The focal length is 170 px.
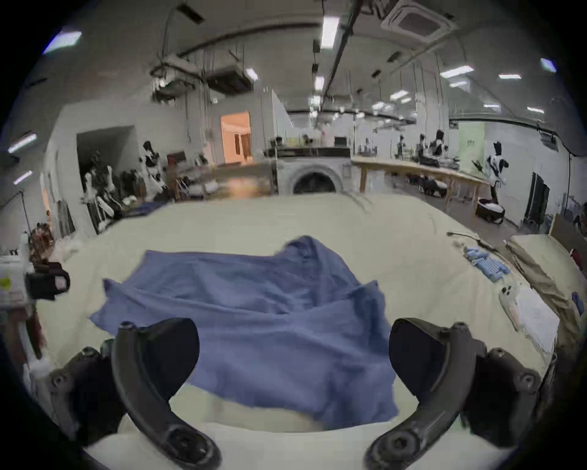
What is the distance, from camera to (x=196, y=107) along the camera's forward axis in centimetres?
424.2

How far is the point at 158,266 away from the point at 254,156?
6263 mm

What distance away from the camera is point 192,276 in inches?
13.46

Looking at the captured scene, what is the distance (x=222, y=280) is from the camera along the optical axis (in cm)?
33.3

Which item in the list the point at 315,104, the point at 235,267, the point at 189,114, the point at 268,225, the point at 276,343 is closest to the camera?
the point at 276,343

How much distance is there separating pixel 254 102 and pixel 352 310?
22.062 ft

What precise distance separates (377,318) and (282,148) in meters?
1.296

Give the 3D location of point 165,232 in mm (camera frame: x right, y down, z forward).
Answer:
(-542, -13, 606)

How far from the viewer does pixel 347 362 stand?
17.9cm

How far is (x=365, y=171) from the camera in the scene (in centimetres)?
126.5

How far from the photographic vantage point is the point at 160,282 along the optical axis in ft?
1.061

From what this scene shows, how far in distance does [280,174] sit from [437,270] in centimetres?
122.4

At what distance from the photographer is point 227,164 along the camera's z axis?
153.2 centimetres

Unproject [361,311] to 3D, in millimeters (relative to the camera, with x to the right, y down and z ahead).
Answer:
(105, 119, 239)

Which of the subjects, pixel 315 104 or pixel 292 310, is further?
pixel 315 104

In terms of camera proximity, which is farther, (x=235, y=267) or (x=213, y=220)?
(x=213, y=220)

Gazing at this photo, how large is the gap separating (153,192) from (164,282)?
3.991 meters

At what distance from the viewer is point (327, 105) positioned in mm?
5757

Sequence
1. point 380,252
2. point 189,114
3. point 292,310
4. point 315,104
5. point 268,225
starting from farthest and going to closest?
point 315,104
point 189,114
point 268,225
point 380,252
point 292,310

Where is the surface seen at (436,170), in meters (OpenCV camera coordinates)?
(1.270, -0.576, 1.138)

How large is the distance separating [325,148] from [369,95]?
23.602 feet

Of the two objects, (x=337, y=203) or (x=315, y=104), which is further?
(x=315, y=104)

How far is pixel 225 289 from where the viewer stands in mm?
304
